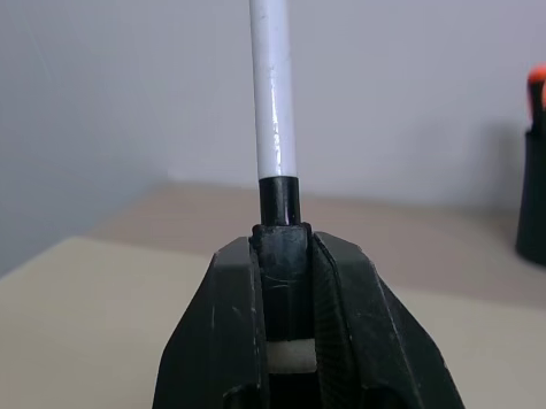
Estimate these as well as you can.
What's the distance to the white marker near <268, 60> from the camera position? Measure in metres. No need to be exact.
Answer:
0.10 m
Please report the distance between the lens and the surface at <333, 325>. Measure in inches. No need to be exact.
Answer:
3 in
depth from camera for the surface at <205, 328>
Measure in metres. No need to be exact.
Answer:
0.07 m
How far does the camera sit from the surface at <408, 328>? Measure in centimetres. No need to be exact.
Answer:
7 cm
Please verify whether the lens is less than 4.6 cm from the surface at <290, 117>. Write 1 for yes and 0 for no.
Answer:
0
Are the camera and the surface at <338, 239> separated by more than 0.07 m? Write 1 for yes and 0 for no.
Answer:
1
